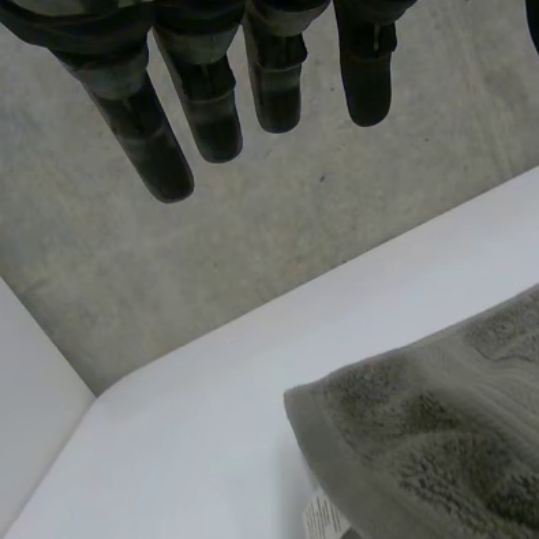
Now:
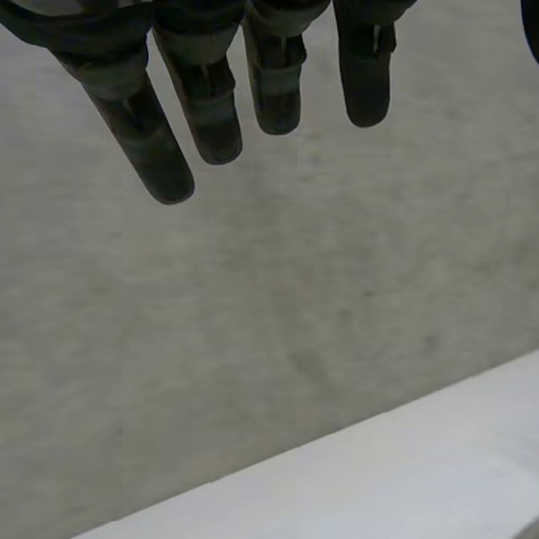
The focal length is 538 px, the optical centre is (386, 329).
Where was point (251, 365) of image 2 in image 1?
[445, 91]
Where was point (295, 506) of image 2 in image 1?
[521, 217]
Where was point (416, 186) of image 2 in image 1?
out of view
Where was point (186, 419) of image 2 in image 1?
[386, 159]
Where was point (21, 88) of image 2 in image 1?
out of view
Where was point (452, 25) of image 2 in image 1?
out of view
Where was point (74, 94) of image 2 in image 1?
out of view
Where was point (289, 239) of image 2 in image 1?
out of view
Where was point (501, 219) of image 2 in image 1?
out of view
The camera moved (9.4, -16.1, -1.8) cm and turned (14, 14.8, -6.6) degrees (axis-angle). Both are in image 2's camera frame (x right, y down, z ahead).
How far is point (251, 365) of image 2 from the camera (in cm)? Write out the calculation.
Match in image 1: (445, 91)
Lens distortion: small
Corrected for the turn = (445, 91) rotated by (-14, -14.8, 6.6) degrees = (324, 236)
Disparity in y = 236 − 365 = -129 px
Pixels from centre = 236 − 329 = -93 px
Depth = (focal length × move down − pixels from centre × move ahead) / disparity = (538 × (-16.1) − (-93) × (-1.8)) / (-129) = (-8661.8 − 167.4) / (-129) = -8829.2 / (-129) = 68.4 cm
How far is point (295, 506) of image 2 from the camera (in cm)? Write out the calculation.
Match in image 1: (521, 217)
Lens distortion: small
Corrected for the turn = (521, 217) rotated by (-14, -14.8, 6.6) degrees = (382, 359)
Disparity in y = 359 − 506 = -147 px
Pixels from centre = 359 − 329 = 30 px
Depth = (focal length × move down − pixels from centre × move ahead) / disparity = (538 × (-16.1) − 30 × (-1.8)) / (-147) = (-8661.8 − (-54)) / (-147) = -8607.8 / (-147) = 58.6 cm
